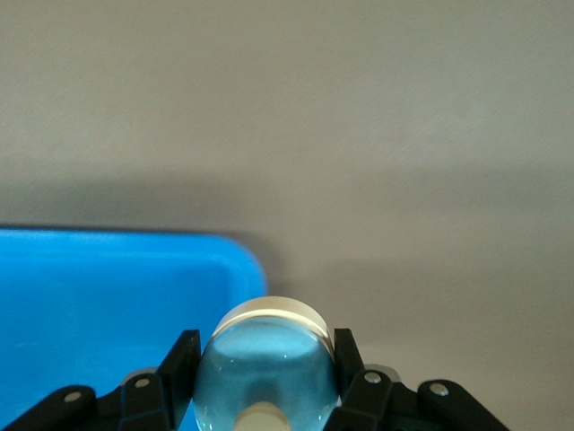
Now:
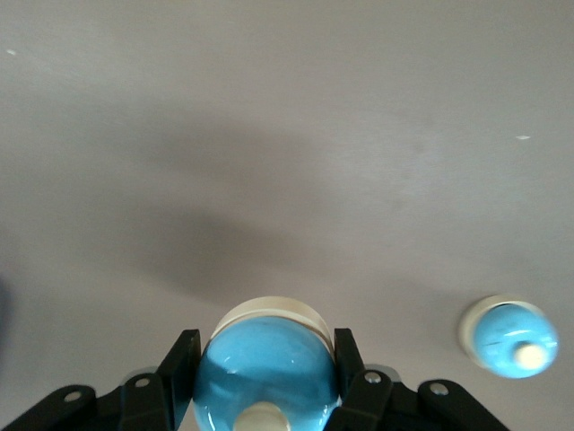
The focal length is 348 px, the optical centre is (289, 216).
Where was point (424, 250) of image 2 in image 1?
out of view
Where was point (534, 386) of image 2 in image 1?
out of view
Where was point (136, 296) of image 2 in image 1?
[446, 204]
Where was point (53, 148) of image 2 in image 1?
[313, 50]
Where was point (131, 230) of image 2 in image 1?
[426, 122]
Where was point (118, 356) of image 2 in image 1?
[437, 286]
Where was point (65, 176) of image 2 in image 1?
[335, 80]
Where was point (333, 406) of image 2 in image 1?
moved
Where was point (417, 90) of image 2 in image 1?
out of view
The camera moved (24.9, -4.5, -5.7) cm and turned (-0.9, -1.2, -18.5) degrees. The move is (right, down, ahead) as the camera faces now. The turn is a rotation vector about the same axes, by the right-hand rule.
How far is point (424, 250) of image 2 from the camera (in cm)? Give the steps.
In image 1: out of view, so can't triangulate
Estimated depth ~ 28.6 cm
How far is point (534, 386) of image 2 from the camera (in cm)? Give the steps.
In image 1: out of view, so can't triangulate
Estimated depth ~ 30.4 cm
